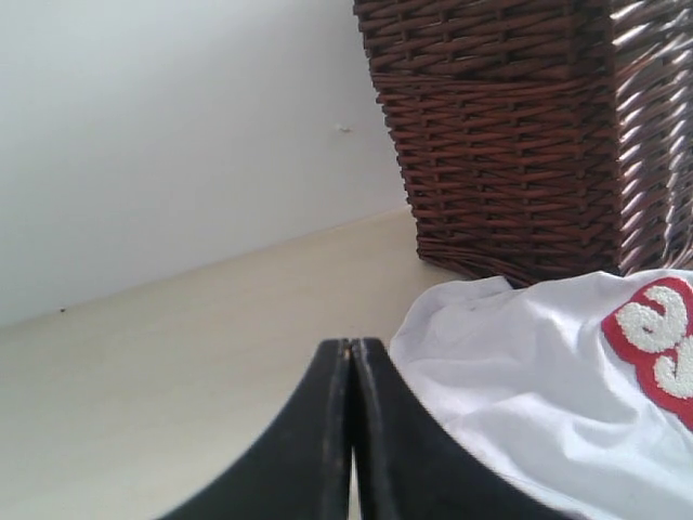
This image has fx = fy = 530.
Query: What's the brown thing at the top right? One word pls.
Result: Basket
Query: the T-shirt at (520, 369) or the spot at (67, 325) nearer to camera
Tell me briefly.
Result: Should be the T-shirt at (520, 369).
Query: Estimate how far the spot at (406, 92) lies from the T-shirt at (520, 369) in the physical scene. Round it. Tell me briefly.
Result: Just about 0.24 metres.
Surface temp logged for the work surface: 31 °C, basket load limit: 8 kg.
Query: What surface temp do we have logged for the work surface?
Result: 31 °C
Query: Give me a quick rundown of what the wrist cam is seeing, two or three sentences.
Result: A white piece of clothing with a red and white fuzzy patch lies crumpled on a pale surface at the right. Behind it stands a dark brown woven basket, with a plain light wall to the left. The dark gripper fingers are at the bottom centre and aren't holding anything visible.
